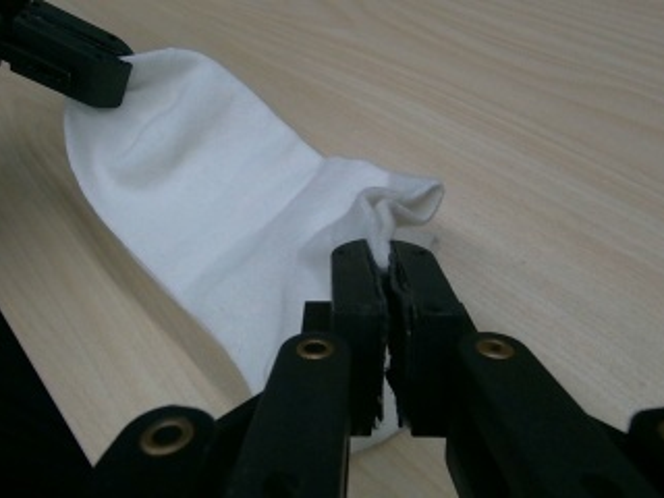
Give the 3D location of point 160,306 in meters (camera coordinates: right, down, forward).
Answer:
(-0.073, 0.024, 0.193)

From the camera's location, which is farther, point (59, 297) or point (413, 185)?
point (59, 297)

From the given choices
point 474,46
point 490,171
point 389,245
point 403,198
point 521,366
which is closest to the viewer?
point 521,366

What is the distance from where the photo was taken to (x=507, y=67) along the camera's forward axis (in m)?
0.23

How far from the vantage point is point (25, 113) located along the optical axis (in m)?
0.28

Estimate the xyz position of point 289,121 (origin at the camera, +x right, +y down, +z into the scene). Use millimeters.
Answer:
(-22, -67, 236)

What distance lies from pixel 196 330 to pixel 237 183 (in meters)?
0.06

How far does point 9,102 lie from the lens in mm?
292

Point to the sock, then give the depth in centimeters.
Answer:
[210, 208], 17.2 centimeters

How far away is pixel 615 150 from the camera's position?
193 mm

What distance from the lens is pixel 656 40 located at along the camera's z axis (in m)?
0.22

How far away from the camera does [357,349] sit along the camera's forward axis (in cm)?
7.6

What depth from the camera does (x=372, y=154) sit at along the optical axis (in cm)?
21.5

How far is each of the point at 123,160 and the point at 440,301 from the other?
0.501 ft

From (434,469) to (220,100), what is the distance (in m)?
0.16

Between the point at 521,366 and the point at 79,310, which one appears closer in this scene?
the point at 521,366

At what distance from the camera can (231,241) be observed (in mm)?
163

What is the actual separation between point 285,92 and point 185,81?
2.75 inches
